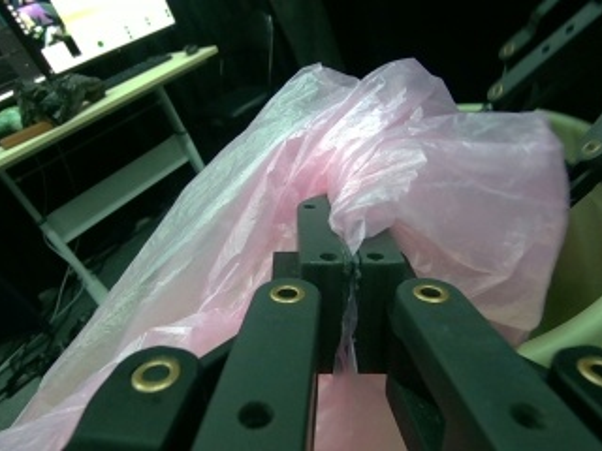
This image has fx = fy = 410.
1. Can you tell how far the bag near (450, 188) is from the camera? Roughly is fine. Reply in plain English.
About 10 cm from the camera.
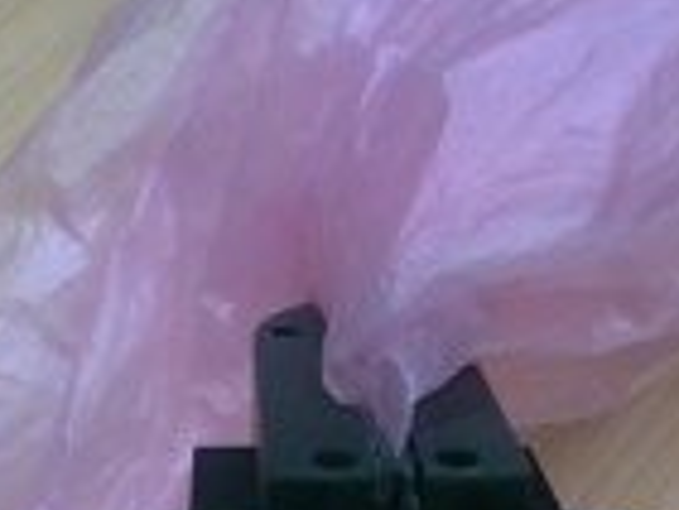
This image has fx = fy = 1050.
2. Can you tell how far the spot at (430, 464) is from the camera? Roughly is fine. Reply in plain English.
About 8 cm from the camera.
